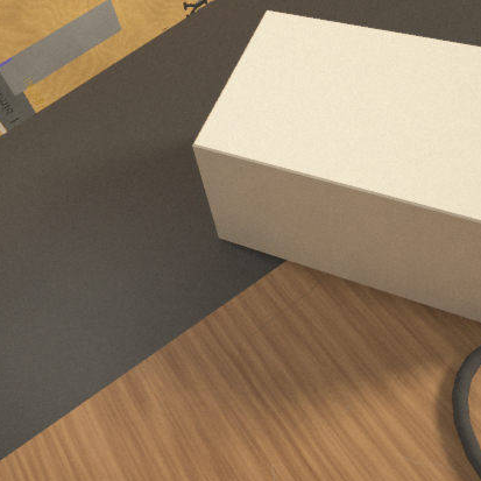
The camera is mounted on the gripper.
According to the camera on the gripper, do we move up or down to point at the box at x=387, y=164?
Up.
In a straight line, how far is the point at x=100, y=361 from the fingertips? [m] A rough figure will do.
0.20 metres.
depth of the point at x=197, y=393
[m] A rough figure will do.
0.26 metres.
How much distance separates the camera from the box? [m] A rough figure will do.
0.22 metres.
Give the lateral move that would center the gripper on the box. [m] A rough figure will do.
0.06 metres right.
